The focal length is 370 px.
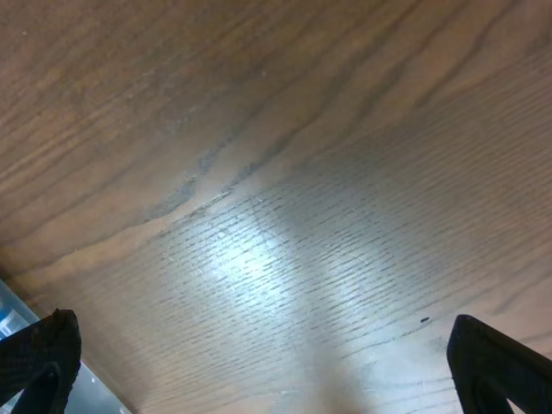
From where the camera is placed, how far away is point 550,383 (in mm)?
64

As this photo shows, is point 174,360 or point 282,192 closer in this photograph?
point 282,192

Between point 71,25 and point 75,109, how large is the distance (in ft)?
0.148

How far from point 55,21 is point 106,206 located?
0.110 metres

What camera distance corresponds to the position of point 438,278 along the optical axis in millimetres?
274

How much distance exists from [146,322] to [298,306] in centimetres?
11.7

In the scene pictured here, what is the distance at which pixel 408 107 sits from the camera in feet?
0.720

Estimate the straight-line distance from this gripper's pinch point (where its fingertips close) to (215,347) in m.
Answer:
0.220

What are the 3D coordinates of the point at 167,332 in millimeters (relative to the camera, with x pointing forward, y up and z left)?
(288, -98, 85)

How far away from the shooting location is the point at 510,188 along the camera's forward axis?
9.61 inches

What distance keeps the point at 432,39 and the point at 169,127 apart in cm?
15.5

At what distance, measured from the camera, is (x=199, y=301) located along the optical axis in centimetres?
27.6

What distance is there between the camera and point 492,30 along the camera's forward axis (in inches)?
8.00

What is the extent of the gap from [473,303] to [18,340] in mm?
295

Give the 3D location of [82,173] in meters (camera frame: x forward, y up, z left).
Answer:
(0.230, 0.021, 0.122)

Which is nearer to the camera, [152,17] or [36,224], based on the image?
[152,17]

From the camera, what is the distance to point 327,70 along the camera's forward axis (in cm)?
20.9

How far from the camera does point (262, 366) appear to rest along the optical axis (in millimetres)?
306

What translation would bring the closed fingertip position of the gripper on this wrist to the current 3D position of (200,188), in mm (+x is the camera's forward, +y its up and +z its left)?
(142, 47, 45)

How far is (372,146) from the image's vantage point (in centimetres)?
22.9

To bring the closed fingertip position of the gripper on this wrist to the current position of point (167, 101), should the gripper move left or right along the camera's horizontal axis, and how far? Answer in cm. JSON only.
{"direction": "left", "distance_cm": 5.9}

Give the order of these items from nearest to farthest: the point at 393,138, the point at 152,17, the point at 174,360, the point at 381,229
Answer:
the point at 152,17 → the point at 393,138 → the point at 381,229 → the point at 174,360

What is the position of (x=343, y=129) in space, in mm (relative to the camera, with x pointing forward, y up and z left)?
(224, 46, -40)

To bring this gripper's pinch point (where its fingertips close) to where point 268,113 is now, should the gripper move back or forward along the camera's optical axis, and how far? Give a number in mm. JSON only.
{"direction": "forward", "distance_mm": 123}

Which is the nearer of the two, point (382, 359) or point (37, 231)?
point (37, 231)

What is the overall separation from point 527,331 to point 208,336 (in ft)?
0.825

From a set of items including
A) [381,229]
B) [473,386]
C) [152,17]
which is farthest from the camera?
[381,229]
